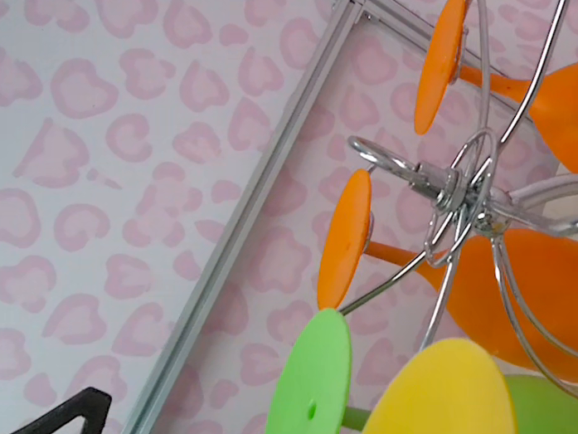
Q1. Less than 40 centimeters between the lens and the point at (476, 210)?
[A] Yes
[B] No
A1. [A]

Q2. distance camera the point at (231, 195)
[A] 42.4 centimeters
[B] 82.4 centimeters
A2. [B]

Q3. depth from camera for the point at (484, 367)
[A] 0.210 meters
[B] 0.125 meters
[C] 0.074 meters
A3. [B]

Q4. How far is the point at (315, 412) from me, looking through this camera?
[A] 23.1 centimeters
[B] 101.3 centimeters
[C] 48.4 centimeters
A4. [A]

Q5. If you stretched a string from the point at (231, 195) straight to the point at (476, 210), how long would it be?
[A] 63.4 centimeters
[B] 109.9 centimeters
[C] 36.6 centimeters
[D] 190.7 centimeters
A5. [A]

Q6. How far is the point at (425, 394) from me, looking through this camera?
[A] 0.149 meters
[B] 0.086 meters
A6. [A]

